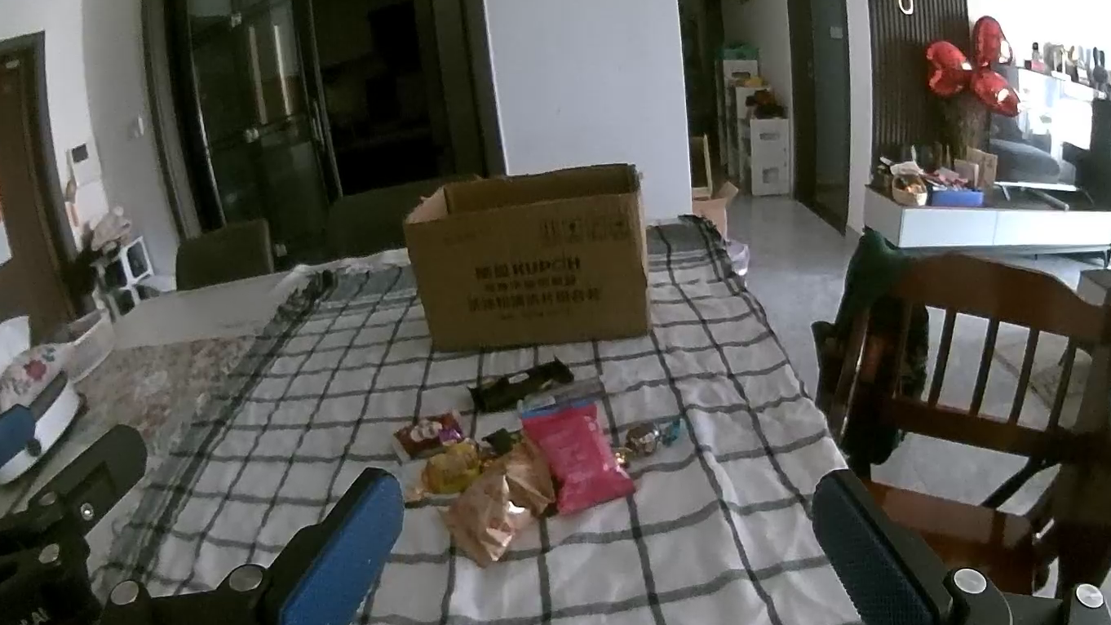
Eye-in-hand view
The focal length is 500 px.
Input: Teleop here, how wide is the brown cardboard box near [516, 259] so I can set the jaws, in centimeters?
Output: 22.8
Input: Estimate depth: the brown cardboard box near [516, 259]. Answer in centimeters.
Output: 46.7
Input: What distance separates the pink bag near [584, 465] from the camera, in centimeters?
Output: 32.0
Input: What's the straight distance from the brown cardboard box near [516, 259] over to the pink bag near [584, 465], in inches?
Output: 8.8
